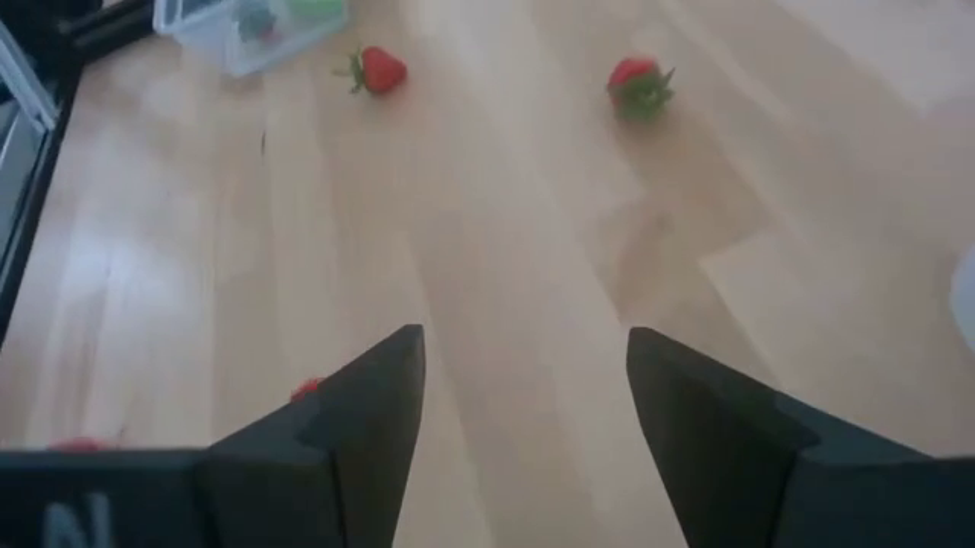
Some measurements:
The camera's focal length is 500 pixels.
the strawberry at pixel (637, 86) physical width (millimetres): 37
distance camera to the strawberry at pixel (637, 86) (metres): 0.296
